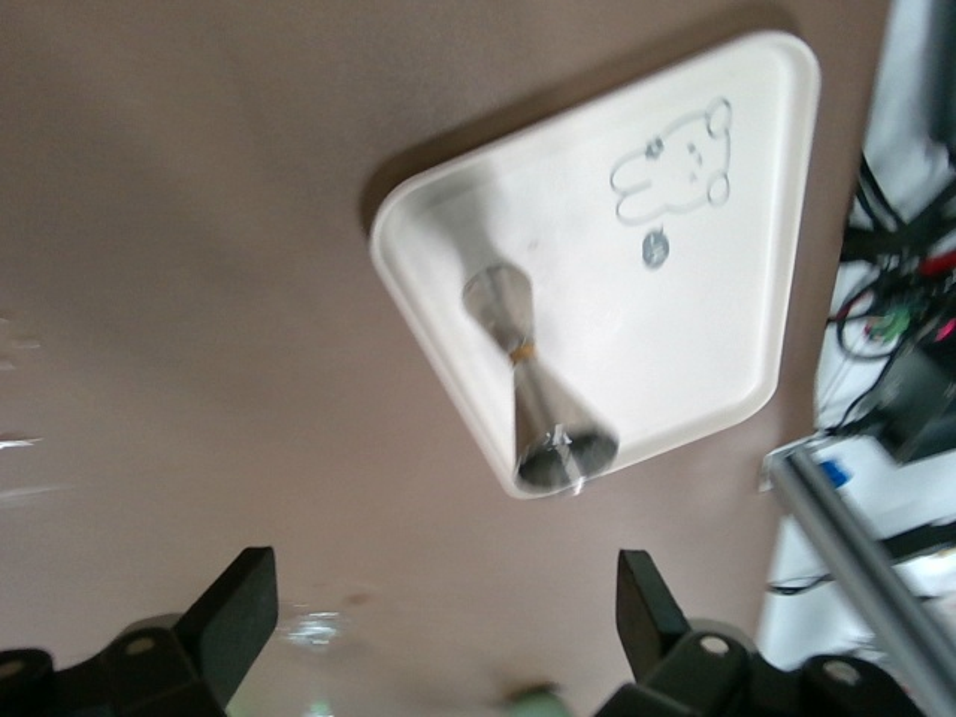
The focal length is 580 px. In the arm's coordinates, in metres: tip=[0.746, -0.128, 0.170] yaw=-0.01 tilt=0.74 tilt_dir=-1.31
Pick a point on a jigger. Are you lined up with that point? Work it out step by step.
Jigger: at (562, 447)
Going straight down, the gripper lands at: (373, 255)
Offset right in the image ~ 0.060 m
Offset up in the image ~ -0.035 m
Image right, in the arm's axes = (cos(yaw), sin(yaw)) = (cos(-0.01), sin(-0.01)) = (1.000, -0.010)
Image up, in the arm's axes = (-sin(yaw), cos(yaw)) = (0.010, 1.000)
Move = offset right * image right + offset up * image up = 0.060 * (1.000, -0.010) + (-0.035) * (0.010, 1.000) = (0.060, -0.036) m
Goal = tip + move = (0.746, -0.128) + (0.060, -0.036) = (0.806, -0.164) m
Distance to move = sqrt(0.060**2 + (-0.036)**2) = 0.070 m
Lined up (within 0.02 m)? 0.070 >= 0.02, so no
